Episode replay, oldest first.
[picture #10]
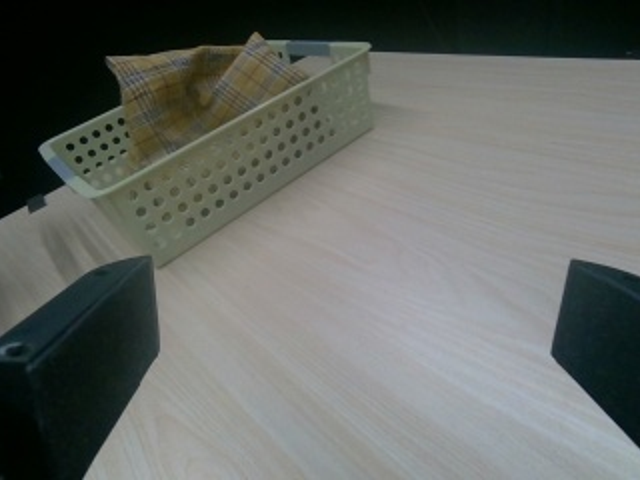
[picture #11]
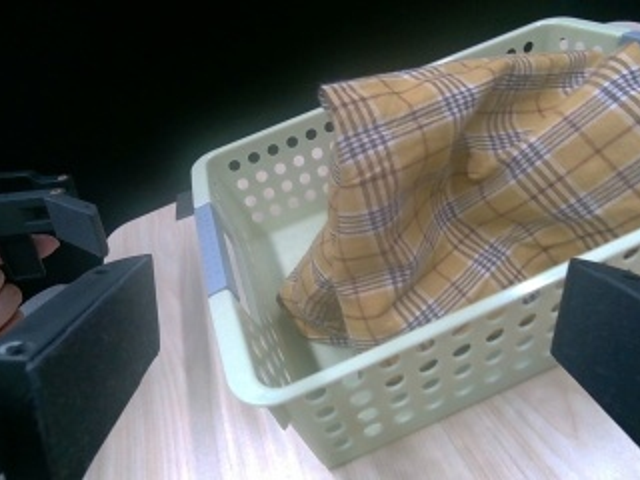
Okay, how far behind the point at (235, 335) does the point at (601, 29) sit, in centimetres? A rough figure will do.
12 cm

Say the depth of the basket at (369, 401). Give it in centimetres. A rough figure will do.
18 cm

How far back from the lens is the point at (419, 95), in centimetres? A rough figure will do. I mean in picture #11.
17 cm

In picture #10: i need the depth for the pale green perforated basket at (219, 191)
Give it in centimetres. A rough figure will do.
37 cm

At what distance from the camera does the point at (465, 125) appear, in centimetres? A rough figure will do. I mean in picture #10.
42 cm

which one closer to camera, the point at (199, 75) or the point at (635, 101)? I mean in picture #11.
the point at (635, 101)

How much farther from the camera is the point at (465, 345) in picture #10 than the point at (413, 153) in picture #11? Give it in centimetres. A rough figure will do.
7 cm

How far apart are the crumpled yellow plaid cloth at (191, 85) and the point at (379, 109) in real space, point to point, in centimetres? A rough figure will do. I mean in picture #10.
22 cm

